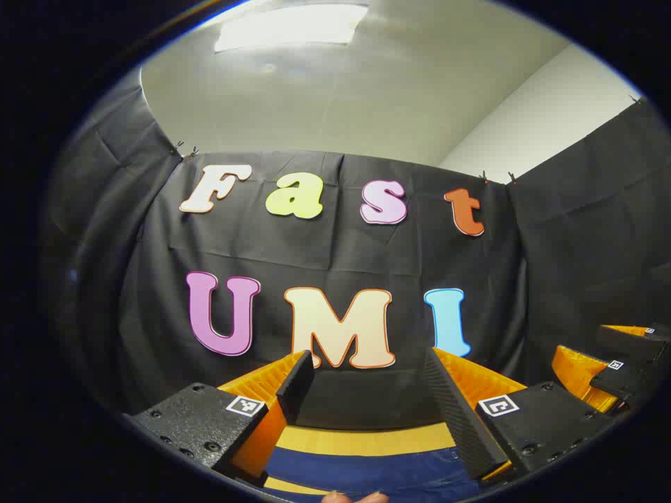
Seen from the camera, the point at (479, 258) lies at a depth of 70.9 cm.
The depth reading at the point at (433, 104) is 162.6 cm.
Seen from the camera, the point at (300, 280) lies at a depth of 71.1 cm.
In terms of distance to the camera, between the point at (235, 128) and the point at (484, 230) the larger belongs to the point at (235, 128).
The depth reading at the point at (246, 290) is 65.9 cm.
